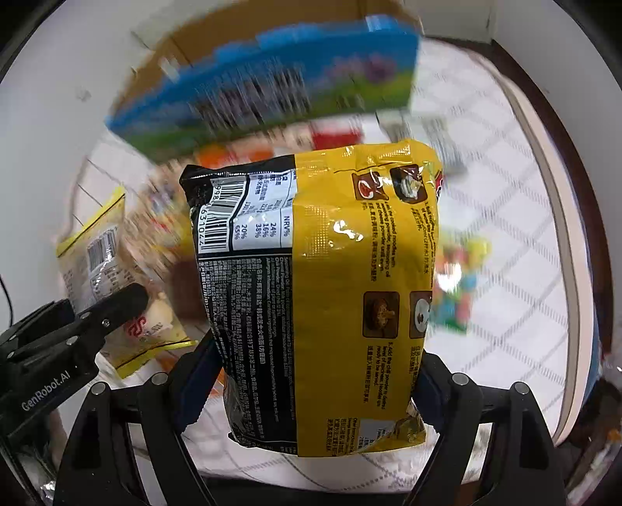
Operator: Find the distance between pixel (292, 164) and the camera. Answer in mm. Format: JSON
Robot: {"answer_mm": 91}
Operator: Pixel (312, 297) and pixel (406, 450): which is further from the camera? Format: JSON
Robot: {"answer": "pixel (406, 450)"}
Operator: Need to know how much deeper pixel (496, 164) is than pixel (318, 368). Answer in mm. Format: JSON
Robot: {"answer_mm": 97}
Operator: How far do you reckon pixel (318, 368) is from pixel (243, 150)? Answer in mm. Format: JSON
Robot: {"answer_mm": 224}
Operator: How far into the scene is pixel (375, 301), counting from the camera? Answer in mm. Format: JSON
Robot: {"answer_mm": 76}
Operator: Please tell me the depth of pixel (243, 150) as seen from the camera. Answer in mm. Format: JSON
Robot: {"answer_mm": 226}
